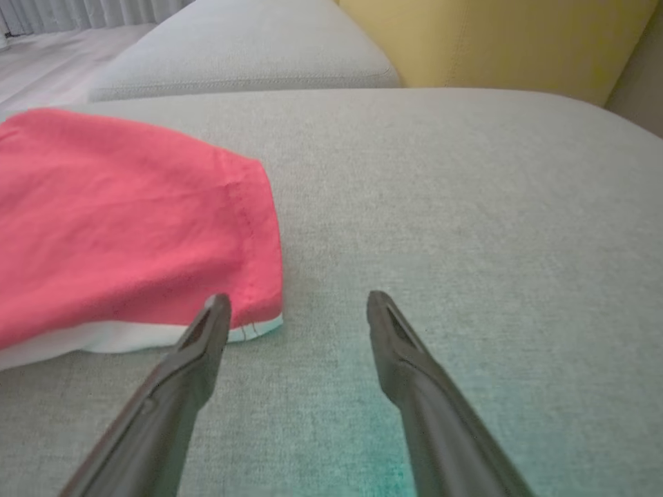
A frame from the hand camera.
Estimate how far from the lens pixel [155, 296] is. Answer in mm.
122 millimetres.
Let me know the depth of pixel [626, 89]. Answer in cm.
59.7 centimetres.
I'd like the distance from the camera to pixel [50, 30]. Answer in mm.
2954 millimetres.
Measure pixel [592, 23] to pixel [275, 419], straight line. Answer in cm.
67.2 centimetres.
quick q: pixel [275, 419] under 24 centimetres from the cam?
Yes.
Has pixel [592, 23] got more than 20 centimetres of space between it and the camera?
Yes.
